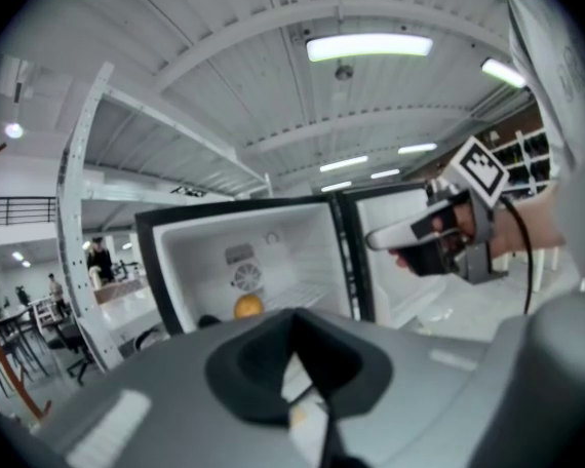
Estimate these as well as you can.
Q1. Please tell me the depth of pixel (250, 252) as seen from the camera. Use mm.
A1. about 463 mm

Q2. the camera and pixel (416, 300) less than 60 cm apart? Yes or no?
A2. yes

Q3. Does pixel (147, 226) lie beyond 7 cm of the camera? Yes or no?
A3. yes

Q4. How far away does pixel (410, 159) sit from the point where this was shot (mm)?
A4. about 4843 mm

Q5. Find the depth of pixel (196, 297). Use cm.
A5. about 34.4 cm

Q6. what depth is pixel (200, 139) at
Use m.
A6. about 0.771 m

